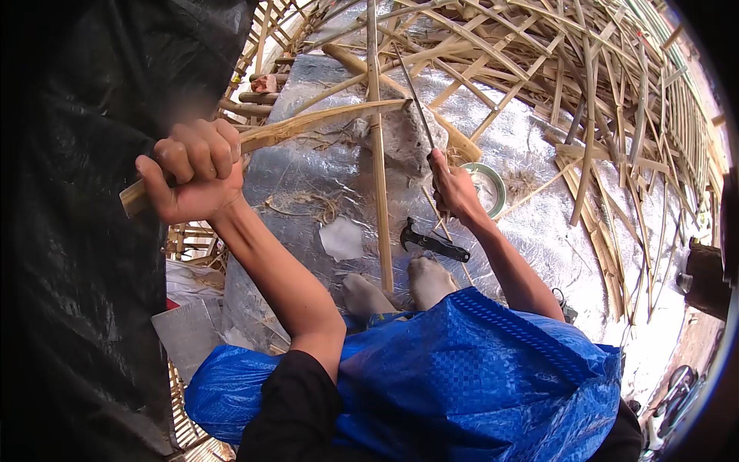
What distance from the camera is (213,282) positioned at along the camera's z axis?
44.41 inches

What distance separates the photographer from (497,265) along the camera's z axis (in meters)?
0.33

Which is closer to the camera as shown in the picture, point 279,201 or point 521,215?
point 521,215

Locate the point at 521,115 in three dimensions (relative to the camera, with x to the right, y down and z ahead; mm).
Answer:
(369, -289, 478)

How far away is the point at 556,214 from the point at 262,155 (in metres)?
0.81

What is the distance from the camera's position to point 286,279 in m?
0.27

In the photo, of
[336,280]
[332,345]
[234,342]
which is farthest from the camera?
[234,342]

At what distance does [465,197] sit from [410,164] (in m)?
0.14

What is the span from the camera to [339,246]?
0.55m

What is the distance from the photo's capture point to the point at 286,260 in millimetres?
274

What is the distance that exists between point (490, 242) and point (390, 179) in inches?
11.20

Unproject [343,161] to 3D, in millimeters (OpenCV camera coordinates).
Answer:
(-85, -160, 561)

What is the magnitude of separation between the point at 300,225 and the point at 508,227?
49.8cm

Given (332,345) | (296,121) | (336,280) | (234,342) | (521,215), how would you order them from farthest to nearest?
1. (234,342)
2. (336,280)
3. (521,215)
4. (332,345)
5. (296,121)

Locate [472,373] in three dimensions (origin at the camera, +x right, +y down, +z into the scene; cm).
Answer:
(5.1, 7.9, 10.2)

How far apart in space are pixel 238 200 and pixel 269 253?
7.2cm

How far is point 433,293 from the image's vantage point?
18.72 inches

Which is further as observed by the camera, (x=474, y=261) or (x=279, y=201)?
(x=279, y=201)

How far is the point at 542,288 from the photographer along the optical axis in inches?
11.25

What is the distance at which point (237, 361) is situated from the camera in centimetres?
26.0

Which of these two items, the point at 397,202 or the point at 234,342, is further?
the point at 234,342

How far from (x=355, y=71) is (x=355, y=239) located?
0.46 meters

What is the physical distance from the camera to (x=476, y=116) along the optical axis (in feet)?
1.65
